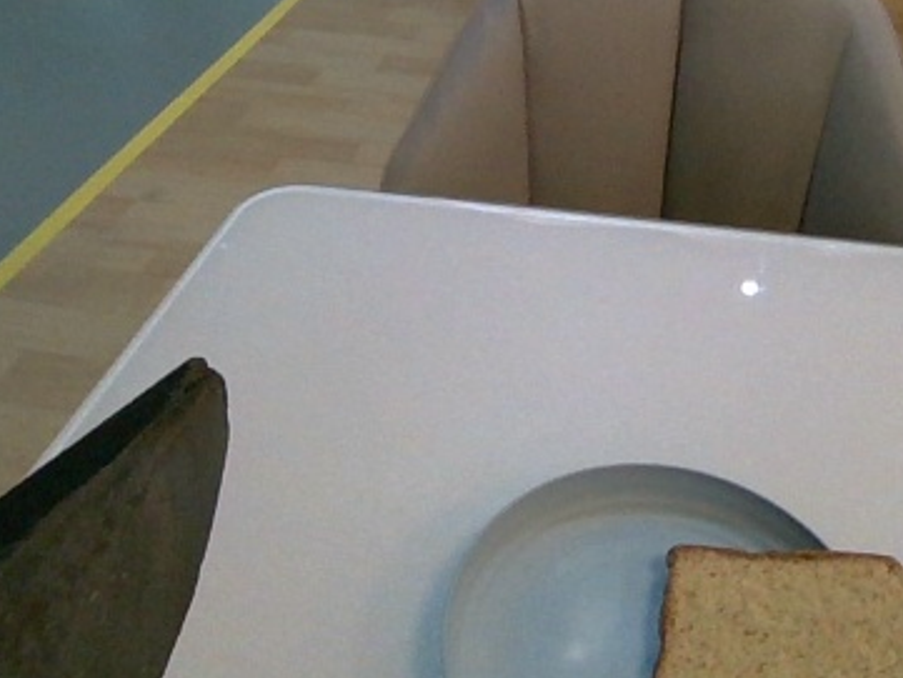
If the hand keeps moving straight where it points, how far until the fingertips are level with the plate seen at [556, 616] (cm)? I'd say 23.5 centimeters.
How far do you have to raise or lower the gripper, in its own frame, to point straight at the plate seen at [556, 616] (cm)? It's 34.7 centimeters down in the gripper's frame.
